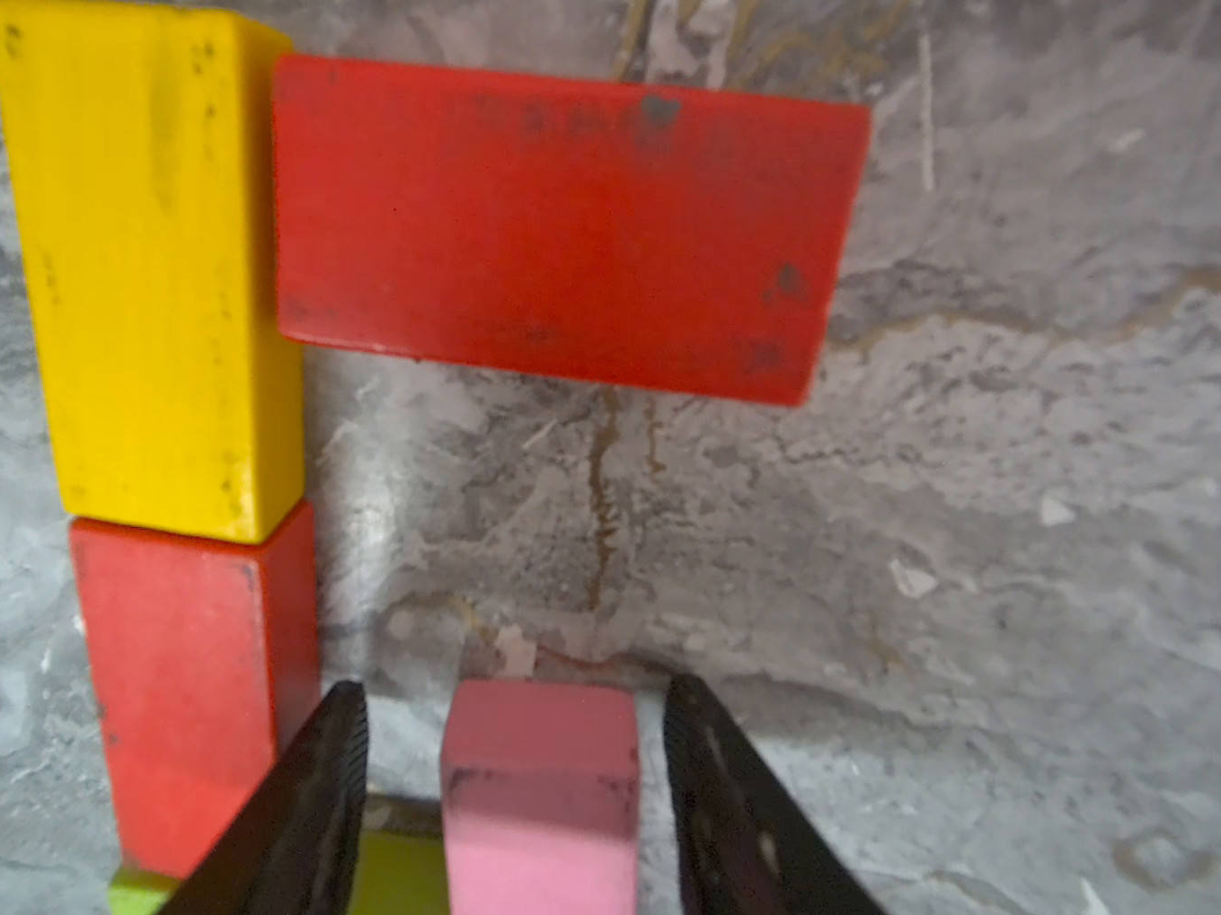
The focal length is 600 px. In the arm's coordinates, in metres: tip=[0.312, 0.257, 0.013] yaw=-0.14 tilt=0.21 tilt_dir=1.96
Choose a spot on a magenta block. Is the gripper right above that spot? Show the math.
Magenta block: pixel (540, 745)
Where the gripper would land: (524, 718)
Offset right in the picture ≈ 0.003 m
Offset up in the picture ≈ 0.003 m
Picture right, in the arm's axes = (cos(yaw), sin(yaw)) = (cos(-0.14), sin(-0.14)) = (0.990, -0.140)
Picture up, in the arm's axes = (-sin(yaw), cos(yaw)) = (0.140, 0.990)
Move = offset right · picture right + offset up · picture up = 0.003 · (0.990, -0.140) + 0.003 · (0.140, 0.990) = (0.003, 0.003) m
Goal = tip + move = (0.312, 0.257) + (0.003, 0.003) = (0.315, 0.260) m
Distance to move = √(0.003² + 0.003²) = 0.004 m
Lined up (within 0.02 m)? 0.004 < 0.02, so yes
